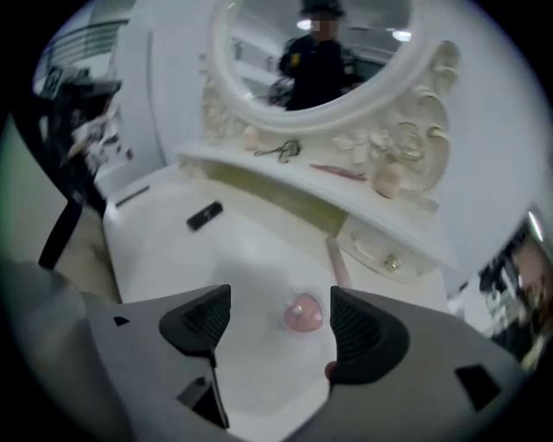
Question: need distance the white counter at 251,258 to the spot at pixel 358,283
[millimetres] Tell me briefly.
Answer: About 156mm apart.

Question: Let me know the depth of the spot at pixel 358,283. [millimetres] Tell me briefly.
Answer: About 160mm.

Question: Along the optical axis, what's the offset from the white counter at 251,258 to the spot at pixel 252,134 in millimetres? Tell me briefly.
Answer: Approximately 87mm.

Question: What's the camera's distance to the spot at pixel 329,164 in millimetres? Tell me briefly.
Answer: Somewhere near 246mm.

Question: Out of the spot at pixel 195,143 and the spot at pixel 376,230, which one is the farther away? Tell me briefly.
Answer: It would be the spot at pixel 195,143.

